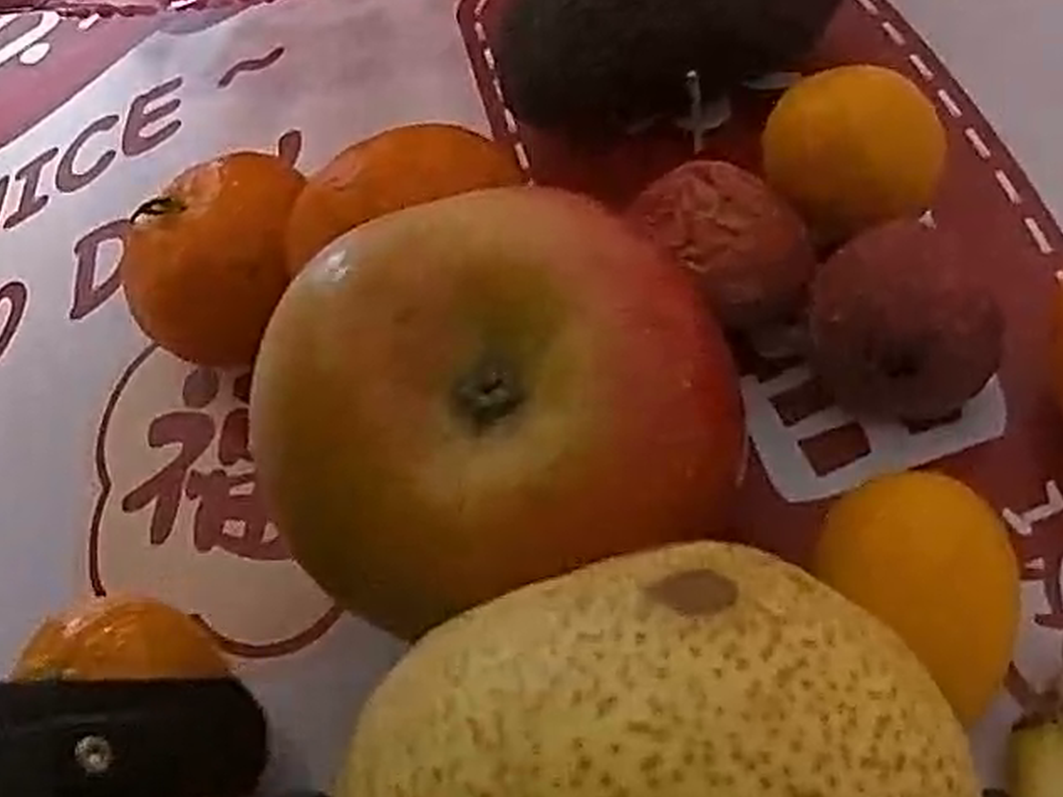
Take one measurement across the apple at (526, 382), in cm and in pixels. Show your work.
Actual span ≈ 6.2 cm
Edges: (258, 474), (712, 320)
Span in the image = √((712 − 258)² + (474 − 320)²) = 479 px
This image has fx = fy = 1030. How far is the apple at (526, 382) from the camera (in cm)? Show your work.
Distance = focal length × actual span / span in the image = 1030 × 6.2 / 479 = 13.3 cm
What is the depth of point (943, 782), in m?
0.089
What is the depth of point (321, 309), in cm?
12.2
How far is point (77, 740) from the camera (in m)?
0.108
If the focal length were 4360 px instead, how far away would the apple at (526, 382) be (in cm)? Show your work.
Distance = focal length × actual span / span in the image = 4360 × 6.2 / 479 = 56.4 cm
